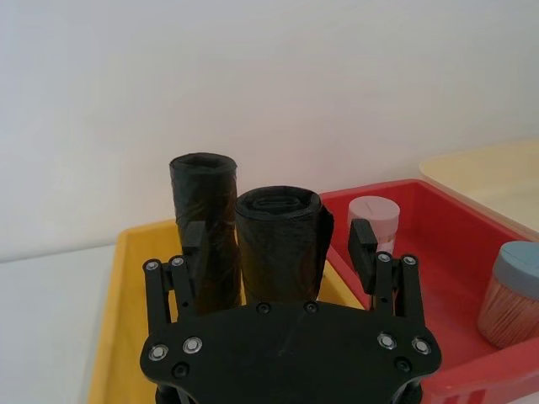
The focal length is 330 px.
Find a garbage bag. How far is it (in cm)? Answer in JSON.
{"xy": [283, 222], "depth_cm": 17.4}
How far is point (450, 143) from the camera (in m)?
0.572
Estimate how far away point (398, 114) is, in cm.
50.9
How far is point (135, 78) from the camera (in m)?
0.383
